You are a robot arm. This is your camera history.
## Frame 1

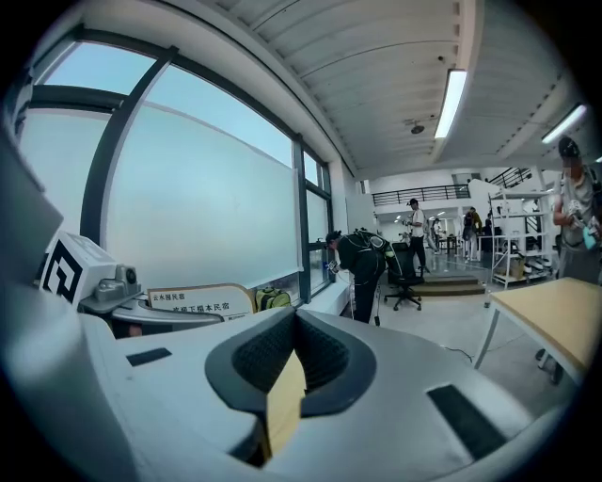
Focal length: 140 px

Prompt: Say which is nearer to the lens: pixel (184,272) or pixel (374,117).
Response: Pixel (184,272)

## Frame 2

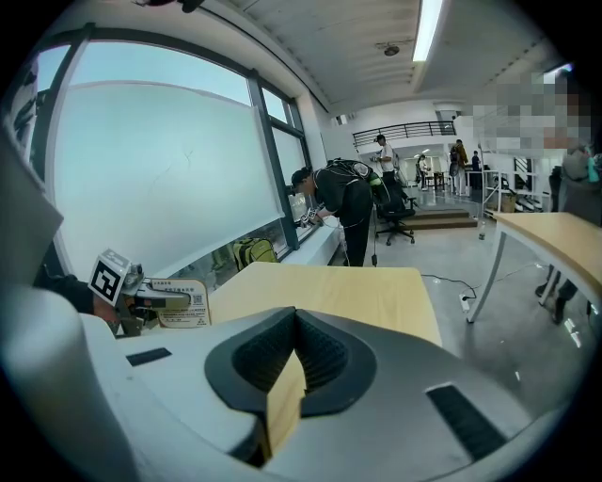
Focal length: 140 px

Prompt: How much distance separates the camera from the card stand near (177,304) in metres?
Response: 0.20 metres

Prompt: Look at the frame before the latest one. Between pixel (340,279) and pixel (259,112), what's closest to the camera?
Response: Pixel (259,112)

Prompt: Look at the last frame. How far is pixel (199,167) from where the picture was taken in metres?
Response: 0.78 metres

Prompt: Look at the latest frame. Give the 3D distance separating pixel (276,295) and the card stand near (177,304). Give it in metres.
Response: 0.25 metres

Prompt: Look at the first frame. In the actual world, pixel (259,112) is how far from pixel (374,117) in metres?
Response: 1.65 metres

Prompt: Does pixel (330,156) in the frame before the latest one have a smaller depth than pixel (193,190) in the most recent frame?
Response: No

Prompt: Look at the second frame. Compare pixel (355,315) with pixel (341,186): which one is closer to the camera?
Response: Pixel (355,315)

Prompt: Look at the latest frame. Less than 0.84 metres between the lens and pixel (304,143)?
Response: No

